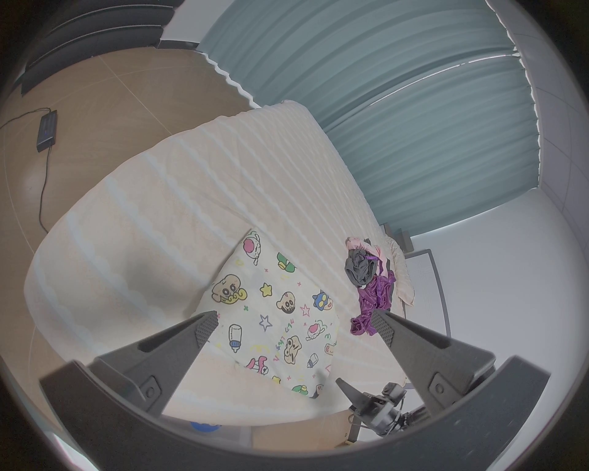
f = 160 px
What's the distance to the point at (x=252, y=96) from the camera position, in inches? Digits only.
48.5

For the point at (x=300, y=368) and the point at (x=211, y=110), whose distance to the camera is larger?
point at (x=211, y=110)

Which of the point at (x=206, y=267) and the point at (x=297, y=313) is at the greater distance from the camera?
point at (x=297, y=313)

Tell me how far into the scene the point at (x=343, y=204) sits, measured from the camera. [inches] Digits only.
30.6

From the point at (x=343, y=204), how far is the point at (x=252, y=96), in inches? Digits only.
57.4

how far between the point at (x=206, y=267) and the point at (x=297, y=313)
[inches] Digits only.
7.0

